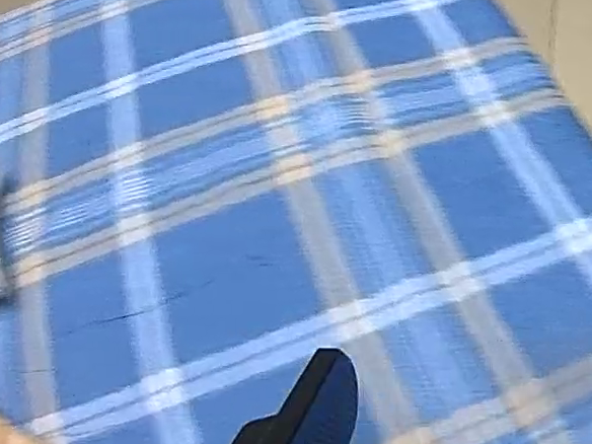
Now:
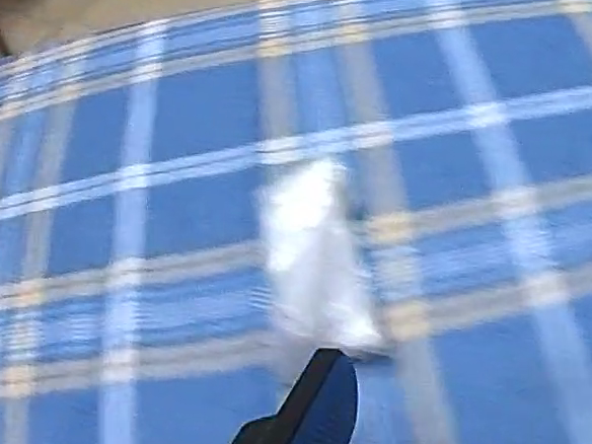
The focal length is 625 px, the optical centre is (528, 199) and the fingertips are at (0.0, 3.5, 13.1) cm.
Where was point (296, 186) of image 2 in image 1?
out of view
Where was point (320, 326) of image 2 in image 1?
out of view
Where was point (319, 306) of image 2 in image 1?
out of view
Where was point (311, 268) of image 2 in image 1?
out of view
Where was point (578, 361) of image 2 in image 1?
[151, 290]
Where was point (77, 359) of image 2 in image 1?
out of view
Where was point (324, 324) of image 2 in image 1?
out of view
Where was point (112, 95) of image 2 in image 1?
out of view
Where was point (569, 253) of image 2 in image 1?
[159, 195]
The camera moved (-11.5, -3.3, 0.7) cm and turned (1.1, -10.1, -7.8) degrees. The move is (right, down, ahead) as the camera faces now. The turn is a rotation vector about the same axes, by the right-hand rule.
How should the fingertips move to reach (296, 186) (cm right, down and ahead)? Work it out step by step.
Same point in image 1: out of view, so can't triangulate
Estimated depth ~ 19.7 cm
Right of the camera ~ -7.7 cm
Down from the camera ~ -0.4 cm
From the fingertips = (right, down, depth) - fingertips = (-7.7, -0.4, 19.7) - (0.0, 3.5, 13.1) = (-7.7, -3.9, 6.6) cm
Is that point where the fingertips would close? no
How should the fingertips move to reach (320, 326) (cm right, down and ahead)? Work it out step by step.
Same point in image 1: out of view, so can't triangulate
Estimated depth ~ 17.4 cm
Right of the camera ~ -6.1 cm
Down from the camera ~ 3.8 cm
From the fingertips = (right, down, depth) - fingertips = (-6.1, 3.8, 17.4) - (0.0, 3.5, 13.1) = (-6.1, 0.3, 4.3) cm
Is that point where the fingertips would close? no
